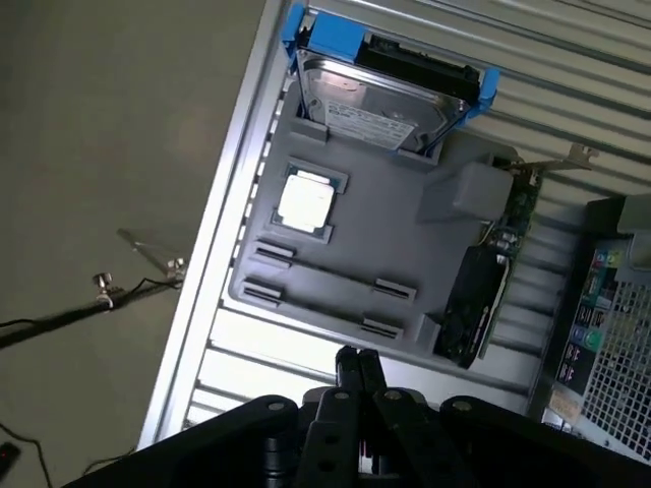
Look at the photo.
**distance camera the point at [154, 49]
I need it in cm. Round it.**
I'd estimate 123 centimetres.

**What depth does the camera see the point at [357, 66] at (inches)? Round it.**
The camera is 8 inches from the point at [357, 66].

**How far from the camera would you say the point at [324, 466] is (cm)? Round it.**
About 8 centimetres.

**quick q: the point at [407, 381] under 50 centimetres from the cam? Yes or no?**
yes

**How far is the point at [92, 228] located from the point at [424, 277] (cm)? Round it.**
Approximately 120 centimetres.

